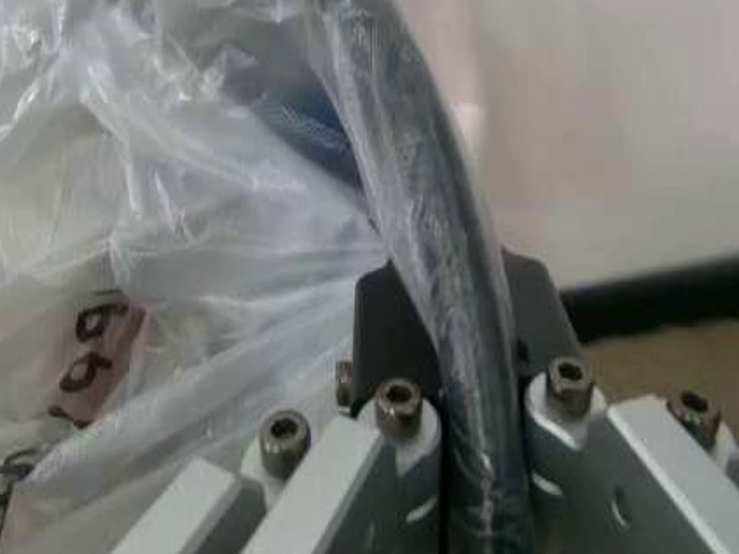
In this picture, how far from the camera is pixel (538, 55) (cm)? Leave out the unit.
38.6

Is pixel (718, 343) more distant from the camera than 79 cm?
No.

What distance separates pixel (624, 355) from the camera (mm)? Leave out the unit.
485

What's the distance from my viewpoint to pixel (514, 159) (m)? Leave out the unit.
0.430

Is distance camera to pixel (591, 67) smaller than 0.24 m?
No.

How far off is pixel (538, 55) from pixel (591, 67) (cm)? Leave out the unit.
3.6

